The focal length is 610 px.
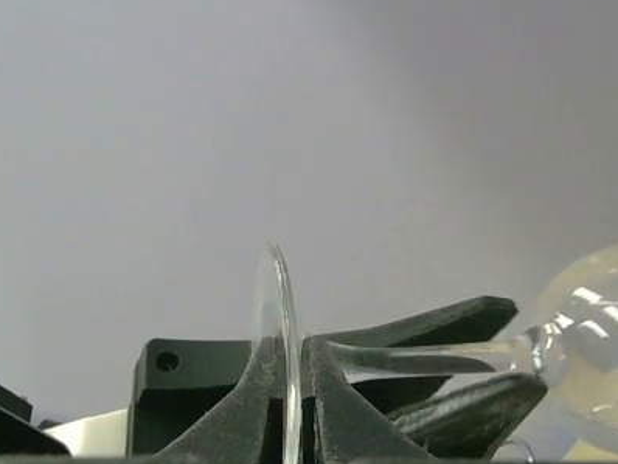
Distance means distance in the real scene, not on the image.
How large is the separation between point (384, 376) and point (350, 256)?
0.53 metres

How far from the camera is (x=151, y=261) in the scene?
0.72 m

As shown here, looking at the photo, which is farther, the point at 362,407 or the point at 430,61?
the point at 430,61

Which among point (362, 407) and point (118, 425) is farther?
point (118, 425)

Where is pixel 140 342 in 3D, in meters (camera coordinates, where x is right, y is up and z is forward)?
(-0.212, -0.139, 0.755)

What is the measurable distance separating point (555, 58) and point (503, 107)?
73 millimetres

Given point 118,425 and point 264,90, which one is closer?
point 118,425

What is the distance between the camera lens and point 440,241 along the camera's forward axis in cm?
72.5

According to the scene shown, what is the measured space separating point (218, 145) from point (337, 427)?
626 millimetres

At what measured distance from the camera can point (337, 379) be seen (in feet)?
0.36

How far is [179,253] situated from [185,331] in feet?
0.34

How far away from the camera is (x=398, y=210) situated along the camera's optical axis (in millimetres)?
714

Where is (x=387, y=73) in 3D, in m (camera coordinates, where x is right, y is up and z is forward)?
(0.084, 0.170, 0.676)

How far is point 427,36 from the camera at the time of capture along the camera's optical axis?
66.7 cm

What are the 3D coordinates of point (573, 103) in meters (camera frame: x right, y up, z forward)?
(0.294, 0.142, 0.692)

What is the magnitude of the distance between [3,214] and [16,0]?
23.4 cm

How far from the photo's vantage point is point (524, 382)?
168 mm

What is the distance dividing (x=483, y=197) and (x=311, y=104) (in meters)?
0.23

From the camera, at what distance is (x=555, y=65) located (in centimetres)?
68.1

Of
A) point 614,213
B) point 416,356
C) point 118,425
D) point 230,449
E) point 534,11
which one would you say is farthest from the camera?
point 614,213

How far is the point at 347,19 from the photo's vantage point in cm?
66.1

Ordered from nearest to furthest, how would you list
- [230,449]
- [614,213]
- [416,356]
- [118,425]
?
[230,449], [416,356], [118,425], [614,213]

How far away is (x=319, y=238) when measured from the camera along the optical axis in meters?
0.72
